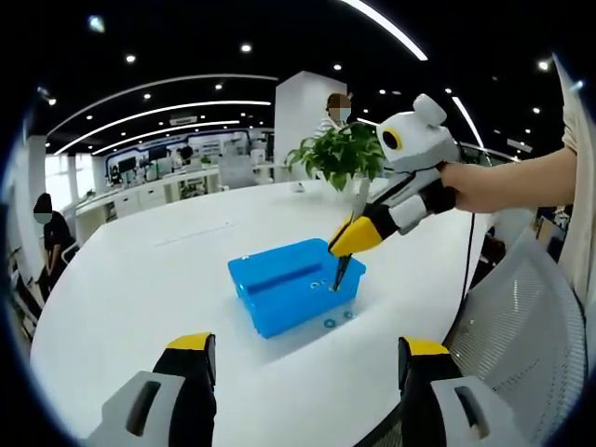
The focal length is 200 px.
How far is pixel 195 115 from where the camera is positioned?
3.551 metres

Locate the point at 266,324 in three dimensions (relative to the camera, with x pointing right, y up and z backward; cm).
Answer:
(-4.8, -9.4, -20.5)

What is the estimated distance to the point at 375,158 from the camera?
68.1 centimetres

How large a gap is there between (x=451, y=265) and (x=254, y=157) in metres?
3.232

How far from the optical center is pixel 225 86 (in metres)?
2.819

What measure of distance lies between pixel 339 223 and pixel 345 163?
258mm

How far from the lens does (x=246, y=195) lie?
3.045 feet

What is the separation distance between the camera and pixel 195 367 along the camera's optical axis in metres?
0.064

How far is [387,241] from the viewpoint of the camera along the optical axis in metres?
0.474

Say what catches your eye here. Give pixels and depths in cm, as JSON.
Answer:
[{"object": "tweezers", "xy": [341, 268], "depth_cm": 20.0}]

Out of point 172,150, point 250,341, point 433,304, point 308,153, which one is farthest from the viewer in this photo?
point 172,150

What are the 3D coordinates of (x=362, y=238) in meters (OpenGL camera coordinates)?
(0.049, 0.003, -0.175)

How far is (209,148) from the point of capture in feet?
13.248

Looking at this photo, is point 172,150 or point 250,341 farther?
point 172,150

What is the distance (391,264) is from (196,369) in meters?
0.381

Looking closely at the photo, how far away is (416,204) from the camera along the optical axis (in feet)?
0.503

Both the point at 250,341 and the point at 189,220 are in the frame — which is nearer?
the point at 250,341

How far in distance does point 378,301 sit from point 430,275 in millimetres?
151
